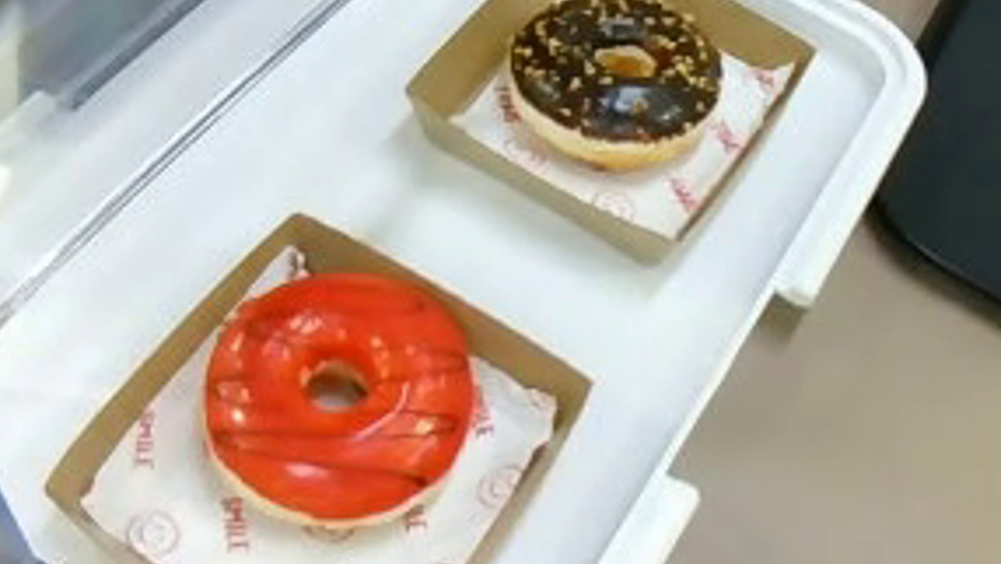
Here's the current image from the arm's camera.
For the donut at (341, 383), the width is 9.1 centimeters.
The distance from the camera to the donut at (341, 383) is 43.2 centimeters.
